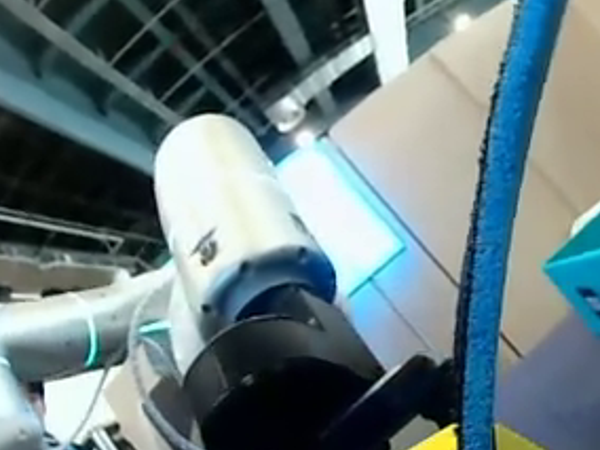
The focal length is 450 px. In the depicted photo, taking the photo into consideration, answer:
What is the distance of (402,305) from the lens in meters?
1.906

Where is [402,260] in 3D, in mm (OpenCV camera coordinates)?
(454, 160, 1935)

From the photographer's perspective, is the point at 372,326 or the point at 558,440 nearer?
the point at 558,440

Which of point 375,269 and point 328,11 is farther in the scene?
point 328,11

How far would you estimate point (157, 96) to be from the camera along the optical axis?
5.729 m

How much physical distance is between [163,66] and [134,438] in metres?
4.349

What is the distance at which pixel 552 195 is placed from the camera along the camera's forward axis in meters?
1.769

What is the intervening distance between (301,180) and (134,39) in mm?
4021

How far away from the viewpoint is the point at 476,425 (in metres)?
0.071

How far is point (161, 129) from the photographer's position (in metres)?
6.180

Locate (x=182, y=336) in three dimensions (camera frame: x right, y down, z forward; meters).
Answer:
(-0.081, 0.068, 0.281)

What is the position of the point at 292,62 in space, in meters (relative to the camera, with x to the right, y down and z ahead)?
(-0.248, -2.339, 6.281)

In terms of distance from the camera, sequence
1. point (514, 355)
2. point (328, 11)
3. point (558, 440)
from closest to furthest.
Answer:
point (558, 440) → point (514, 355) → point (328, 11)

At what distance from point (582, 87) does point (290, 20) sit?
4469 millimetres

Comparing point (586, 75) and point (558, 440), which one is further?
point (586, 75)

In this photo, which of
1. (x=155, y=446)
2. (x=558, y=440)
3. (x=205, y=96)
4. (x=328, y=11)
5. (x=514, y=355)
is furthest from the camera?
(x=205, y=96)

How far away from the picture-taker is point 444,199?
6.312 ft

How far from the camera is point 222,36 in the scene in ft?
18.094

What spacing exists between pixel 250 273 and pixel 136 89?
19.198 feet

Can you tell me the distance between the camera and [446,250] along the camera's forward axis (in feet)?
6.222

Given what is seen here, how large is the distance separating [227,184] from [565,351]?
23.45 inches

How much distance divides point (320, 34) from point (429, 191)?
15.691ft

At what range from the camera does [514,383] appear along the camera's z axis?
669 millimetres
